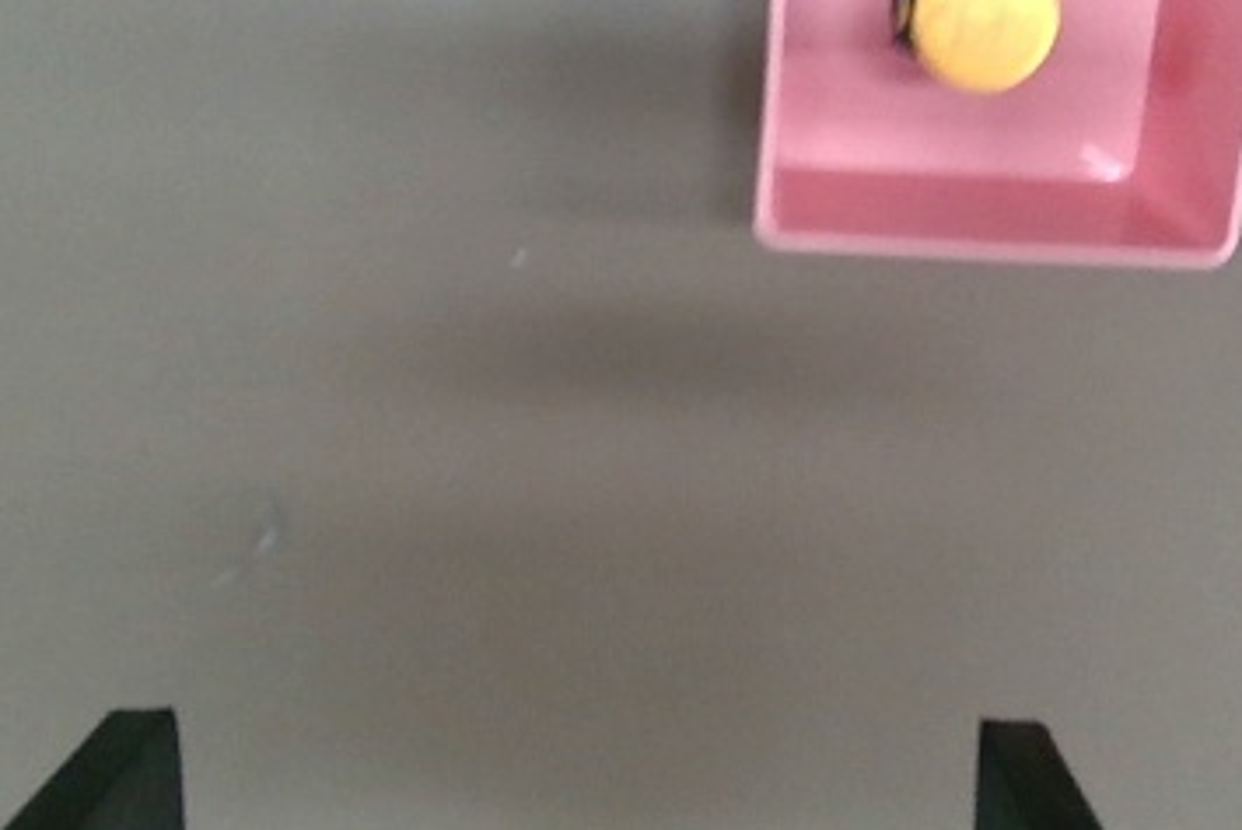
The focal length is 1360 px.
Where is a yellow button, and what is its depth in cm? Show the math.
Pixel: (988, 8)
Edge pixels: (911, 21), (1058, 21)
Size in the image = 1058 - 911 = 147 px
True size ≈ 3.9 cm
Distance from the camera = focal length · true size / size in the image = 1360 · 3.9 / 147 = 36.1 cm
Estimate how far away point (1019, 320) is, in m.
0.48
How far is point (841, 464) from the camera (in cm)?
49.6
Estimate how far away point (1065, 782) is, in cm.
13.3
